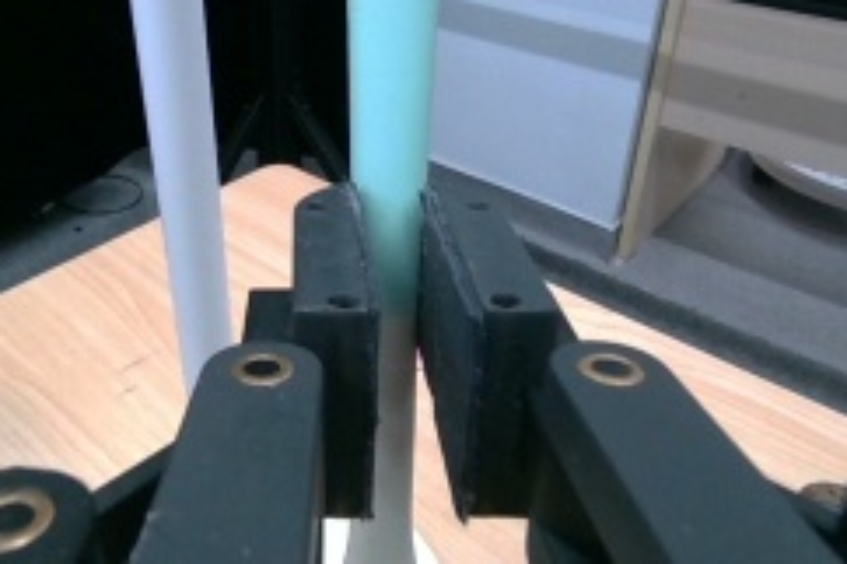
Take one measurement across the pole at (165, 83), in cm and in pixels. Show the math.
True size ≈ 1.8 cm
Opposite edges: (142, 86), (208, 78)
Size in the image = √((208 - 142)² + (86 - 78)²) = 66 px
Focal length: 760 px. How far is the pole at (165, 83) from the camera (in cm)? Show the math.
Depth = focal length × true size / size in the image = 760 × 1.8 / 66 = 20.7 cm
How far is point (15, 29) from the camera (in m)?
1.492
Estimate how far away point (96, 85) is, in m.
1.684
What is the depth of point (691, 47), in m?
1.369
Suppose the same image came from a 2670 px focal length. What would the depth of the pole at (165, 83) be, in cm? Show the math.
Depth = focal length × true size / size in the image = 2670 × 1.8 / 66 = 72.8 cm
